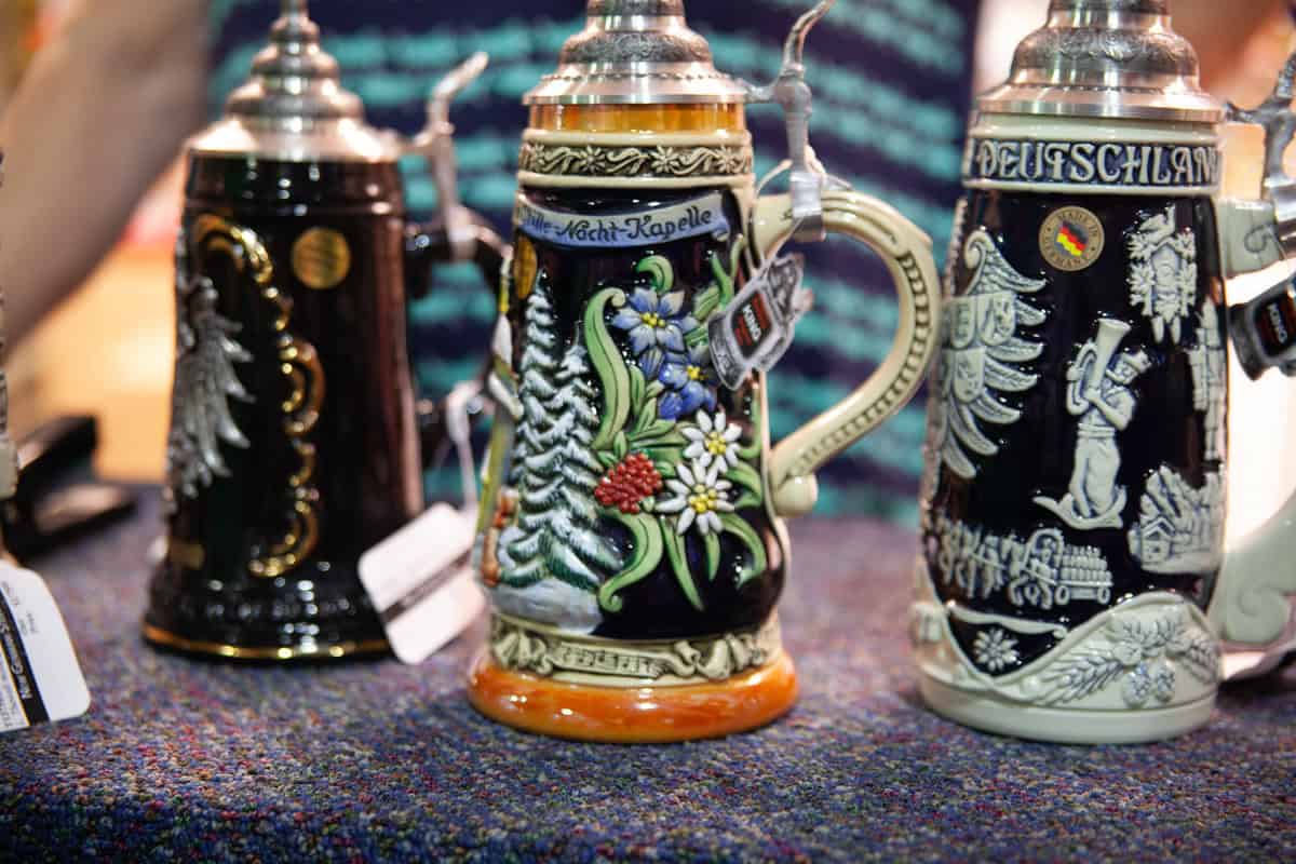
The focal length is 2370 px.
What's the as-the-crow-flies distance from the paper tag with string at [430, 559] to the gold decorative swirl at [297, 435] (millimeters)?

55 millimeters

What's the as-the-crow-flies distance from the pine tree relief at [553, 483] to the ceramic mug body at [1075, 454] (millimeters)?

125 millimeters

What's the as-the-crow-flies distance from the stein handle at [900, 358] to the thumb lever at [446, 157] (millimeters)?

153 millimeters

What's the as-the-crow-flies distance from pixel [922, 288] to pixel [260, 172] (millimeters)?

176 millimeters

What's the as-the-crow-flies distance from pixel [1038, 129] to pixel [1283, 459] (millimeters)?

119 millimeters

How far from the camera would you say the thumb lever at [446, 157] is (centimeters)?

66.1 centimeters

